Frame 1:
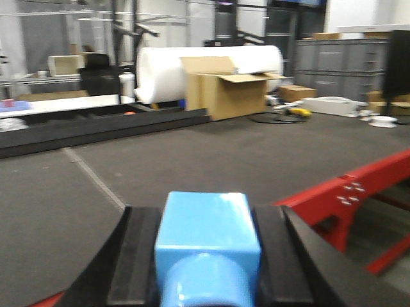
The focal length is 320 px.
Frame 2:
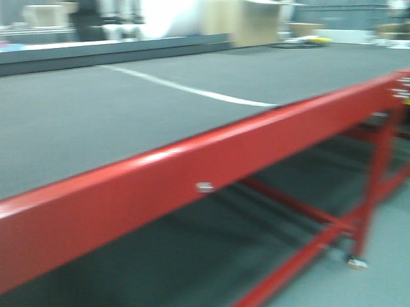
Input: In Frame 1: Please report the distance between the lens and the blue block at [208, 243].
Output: 3.6 in
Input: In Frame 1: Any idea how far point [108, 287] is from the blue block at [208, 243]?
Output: 1.1 in
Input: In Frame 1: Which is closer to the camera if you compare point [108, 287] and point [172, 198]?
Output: point [108, 287]
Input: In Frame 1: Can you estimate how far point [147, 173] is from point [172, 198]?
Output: 38.2 in
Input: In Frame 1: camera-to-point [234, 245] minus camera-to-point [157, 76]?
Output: -87.1 in
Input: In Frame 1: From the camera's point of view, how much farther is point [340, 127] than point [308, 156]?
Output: 19.6 in
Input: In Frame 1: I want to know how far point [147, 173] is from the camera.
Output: 42.0 in
